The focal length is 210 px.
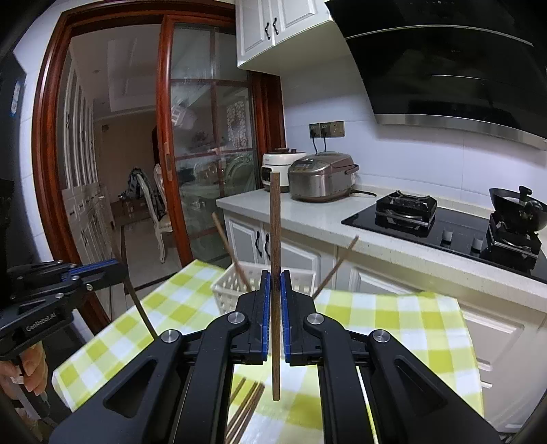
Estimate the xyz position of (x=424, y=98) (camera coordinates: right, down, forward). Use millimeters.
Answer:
(603, -514, 573)

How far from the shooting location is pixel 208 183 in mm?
1287

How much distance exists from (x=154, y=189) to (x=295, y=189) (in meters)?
1.987

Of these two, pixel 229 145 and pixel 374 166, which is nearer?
pixel 374 166

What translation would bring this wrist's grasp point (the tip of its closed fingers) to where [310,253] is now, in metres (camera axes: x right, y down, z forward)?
(0.127, 0.061, 0.616)

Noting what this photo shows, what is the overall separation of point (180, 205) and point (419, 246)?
117.3 centimetres

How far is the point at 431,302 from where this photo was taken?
14.93 inches

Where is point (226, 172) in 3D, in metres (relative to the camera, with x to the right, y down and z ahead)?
(-0.325, -0.358, 1.366)

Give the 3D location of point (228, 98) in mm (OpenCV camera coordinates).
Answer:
(-313, -863, 1216)

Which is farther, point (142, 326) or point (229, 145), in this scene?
point (229, 145)

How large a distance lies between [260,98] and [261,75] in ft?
0.642

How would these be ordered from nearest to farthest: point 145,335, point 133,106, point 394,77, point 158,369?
point 158,369, point 145,335, point 394,77, point 133,106

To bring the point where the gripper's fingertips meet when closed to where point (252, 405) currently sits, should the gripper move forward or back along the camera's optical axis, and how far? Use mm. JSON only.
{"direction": "forward", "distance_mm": 103}

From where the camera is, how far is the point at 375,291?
0.566 meters

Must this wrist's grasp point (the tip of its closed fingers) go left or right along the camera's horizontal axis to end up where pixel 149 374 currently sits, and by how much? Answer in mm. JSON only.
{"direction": "left", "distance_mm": 43}

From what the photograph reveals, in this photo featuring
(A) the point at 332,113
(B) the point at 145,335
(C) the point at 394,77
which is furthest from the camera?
(A) the point at 332,113

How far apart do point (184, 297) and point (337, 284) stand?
19.37 inches

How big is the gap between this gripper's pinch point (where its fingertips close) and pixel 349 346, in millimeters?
74

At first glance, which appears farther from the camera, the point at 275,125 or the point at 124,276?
the point at 275,125

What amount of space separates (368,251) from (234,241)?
0.831 m

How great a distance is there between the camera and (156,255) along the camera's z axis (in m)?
2.374

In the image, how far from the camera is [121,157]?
12.670 feet

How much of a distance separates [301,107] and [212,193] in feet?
2.699

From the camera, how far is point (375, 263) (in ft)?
1.768

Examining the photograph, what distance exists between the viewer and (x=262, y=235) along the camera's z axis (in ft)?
3.087

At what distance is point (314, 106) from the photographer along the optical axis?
1.158 metres

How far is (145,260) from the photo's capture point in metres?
2.266
